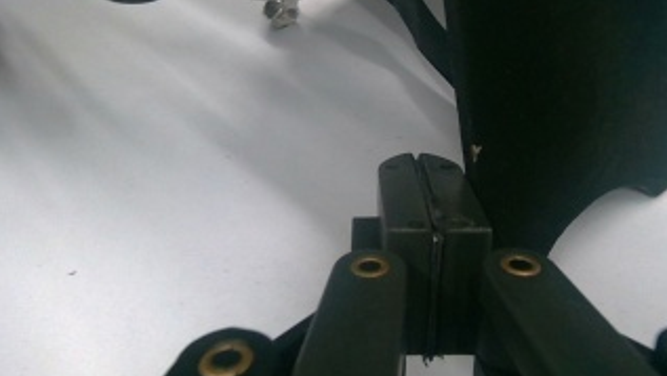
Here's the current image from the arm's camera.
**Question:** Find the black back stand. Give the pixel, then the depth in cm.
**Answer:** (562, 59), 8.5 centimeters

